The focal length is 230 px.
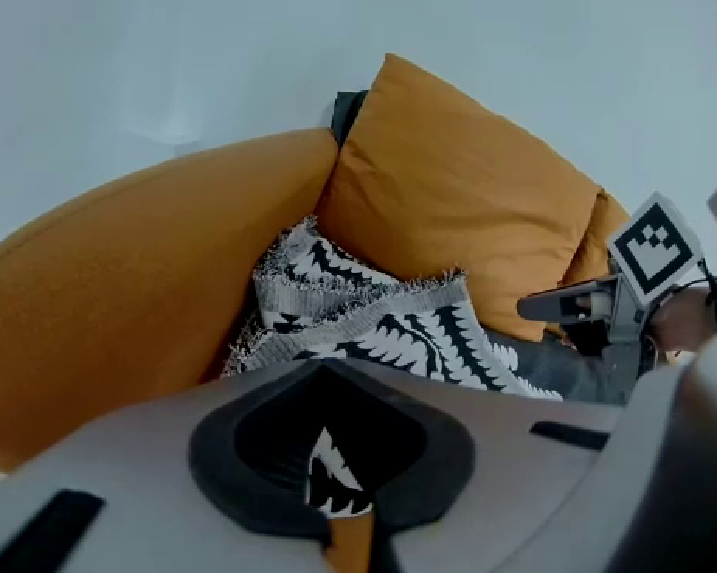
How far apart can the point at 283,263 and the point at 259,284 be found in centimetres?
3.9

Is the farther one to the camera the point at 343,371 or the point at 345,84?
the point at 345,84

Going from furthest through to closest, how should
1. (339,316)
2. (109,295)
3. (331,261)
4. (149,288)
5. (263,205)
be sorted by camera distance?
(331,261)
(339,316)
(263,205)
(149,288)
(109,295)

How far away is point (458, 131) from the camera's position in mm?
314

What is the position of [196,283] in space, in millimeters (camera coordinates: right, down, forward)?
(-99, 1, 123)

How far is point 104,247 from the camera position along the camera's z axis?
67 millimetres

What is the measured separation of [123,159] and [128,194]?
830 millimetres

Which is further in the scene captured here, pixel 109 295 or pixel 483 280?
pixel 483 280

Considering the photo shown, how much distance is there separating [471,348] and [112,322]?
0.390 metres

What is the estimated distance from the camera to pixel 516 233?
0.353m

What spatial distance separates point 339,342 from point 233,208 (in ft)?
0.533

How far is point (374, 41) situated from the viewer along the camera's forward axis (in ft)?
1.124

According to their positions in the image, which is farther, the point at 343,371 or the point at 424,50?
the point at 424,50

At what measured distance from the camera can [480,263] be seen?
36.1 centimetres

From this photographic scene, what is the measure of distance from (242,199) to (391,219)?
247mm

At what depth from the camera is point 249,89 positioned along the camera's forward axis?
413mm

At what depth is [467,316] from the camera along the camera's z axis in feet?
1.150

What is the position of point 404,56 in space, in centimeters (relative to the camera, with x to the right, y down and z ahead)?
(12.2, -48.5, 36.2)

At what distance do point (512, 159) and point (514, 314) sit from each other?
258 mm

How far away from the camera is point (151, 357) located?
10.2cm

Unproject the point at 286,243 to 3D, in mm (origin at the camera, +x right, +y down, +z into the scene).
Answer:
(-76, -45, 236)

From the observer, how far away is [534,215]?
0.347m

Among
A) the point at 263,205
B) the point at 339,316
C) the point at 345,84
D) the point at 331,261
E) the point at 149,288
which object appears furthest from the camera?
the point at 345,84
